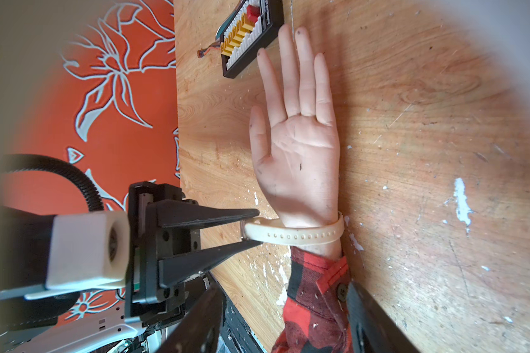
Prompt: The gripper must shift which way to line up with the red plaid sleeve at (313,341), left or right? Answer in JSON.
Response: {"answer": "right"}

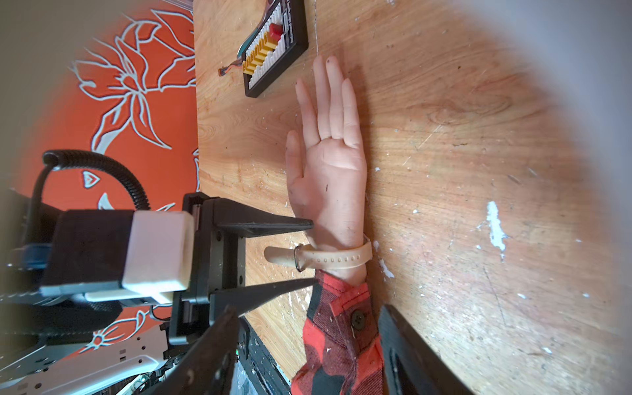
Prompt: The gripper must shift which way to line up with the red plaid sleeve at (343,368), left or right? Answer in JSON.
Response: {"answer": "right"}

